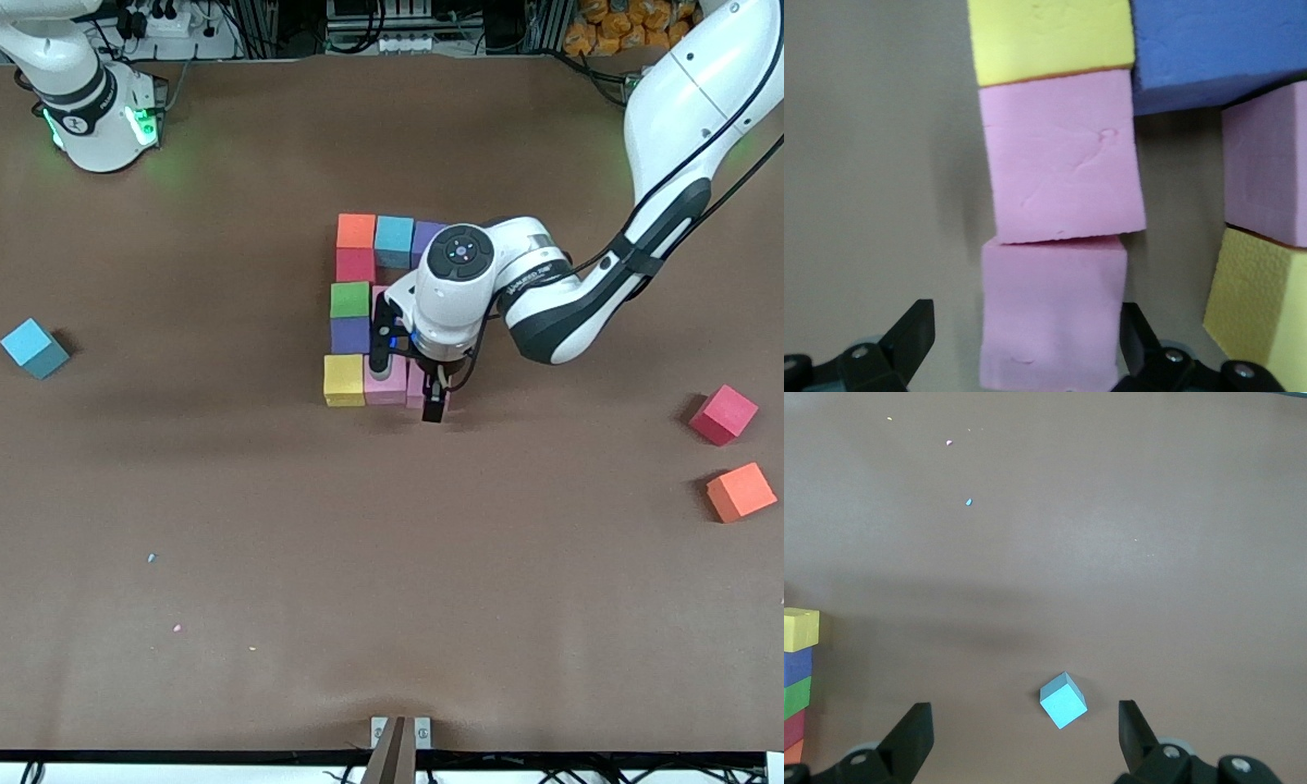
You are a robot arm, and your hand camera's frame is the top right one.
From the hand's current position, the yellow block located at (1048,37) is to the right.
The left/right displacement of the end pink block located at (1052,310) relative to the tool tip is 1.2 cm right.
